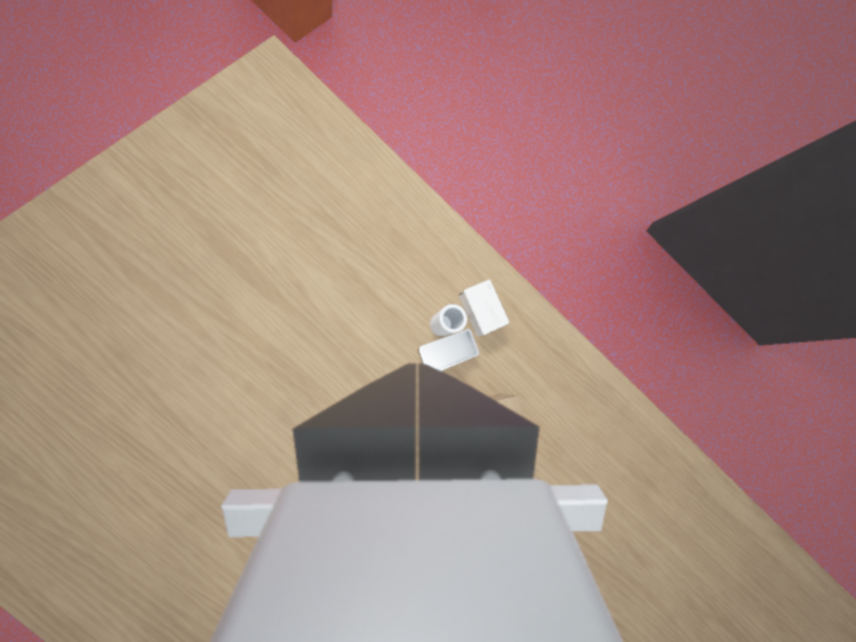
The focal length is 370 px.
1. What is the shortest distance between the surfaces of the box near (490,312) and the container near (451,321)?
about 22 millimeters
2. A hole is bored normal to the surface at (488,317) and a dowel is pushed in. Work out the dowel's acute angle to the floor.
about 90 degrees
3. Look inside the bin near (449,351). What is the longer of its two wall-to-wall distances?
about 64 millimeters
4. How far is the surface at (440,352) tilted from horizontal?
about 0 degrees
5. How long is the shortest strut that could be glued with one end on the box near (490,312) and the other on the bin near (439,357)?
about 10 millimeters
